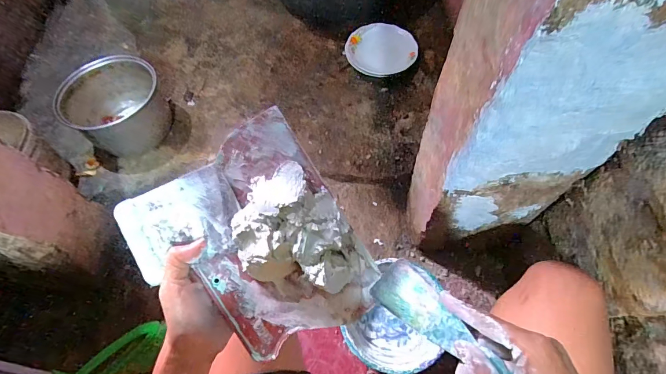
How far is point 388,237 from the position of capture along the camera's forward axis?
80.5cm

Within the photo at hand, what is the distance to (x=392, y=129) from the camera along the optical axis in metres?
0.992

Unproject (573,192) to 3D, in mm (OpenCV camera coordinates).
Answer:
(343, 8, 515)

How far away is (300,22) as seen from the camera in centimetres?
122.2

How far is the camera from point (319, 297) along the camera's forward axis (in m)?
0.343

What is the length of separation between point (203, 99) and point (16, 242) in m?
0.620

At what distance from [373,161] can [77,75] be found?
807 mm

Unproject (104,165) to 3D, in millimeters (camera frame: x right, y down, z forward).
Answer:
(-608, -56, 961)

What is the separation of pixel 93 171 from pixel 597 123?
1.074m

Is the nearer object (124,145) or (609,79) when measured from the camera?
(609,79)

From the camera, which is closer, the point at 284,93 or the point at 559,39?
the point at 559,39

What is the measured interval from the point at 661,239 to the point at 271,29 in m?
1.180

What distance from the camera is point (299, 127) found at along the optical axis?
1020mm

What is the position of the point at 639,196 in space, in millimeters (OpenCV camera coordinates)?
(341, 11, 402)

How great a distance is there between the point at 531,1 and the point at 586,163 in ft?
0.900

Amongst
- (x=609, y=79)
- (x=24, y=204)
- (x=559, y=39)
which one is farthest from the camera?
(x=24, y=204)

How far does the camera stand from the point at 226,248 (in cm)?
33.0

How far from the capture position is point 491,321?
29.8 cm

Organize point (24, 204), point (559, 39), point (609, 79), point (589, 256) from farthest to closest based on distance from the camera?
1. point (24, 204)
2. point (589, 256)
3. point (609, 79)
4. point (559, 39)

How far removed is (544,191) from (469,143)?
7.74 inches

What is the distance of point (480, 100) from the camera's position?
36.9cm

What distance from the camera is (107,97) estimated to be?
101.1 cm

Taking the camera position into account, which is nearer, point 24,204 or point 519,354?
point 519,354
